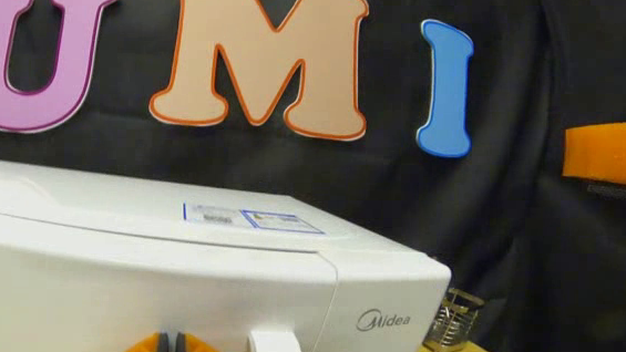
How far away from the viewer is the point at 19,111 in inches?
15.24

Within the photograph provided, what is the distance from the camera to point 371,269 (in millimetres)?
162

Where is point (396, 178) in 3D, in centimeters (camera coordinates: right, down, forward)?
(15.0, 0.5, 61.9)

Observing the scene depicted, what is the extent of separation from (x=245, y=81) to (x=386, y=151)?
0.273 meters

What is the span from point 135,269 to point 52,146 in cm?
43.7

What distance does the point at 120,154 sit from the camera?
44.0cm

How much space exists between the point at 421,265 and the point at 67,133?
19.15 inches

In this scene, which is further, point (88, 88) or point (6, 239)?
point (88, 88)

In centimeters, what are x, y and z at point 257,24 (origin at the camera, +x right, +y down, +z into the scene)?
(-6.5, -25.5, 48.5)

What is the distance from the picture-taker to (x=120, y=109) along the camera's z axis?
43.4 centimetres

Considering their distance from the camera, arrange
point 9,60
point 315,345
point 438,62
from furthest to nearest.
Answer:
point 438,62
point 9,60
point 315,345

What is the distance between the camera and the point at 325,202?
56.3cm

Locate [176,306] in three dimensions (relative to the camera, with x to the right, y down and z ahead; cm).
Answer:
(-5.0, 5.9, 12.3)

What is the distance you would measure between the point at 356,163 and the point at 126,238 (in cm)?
47.6

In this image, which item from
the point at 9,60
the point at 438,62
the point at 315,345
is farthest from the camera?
the point at 438,62

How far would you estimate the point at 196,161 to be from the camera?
47.5cm

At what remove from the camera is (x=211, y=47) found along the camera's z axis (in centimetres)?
46.1

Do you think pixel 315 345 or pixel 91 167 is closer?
pixel 315 345

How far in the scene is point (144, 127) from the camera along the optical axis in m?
0.446

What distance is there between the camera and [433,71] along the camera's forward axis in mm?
621

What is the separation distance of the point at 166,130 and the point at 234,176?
0.122 metres

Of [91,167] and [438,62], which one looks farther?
[438,62]

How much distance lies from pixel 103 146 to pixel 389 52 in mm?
506
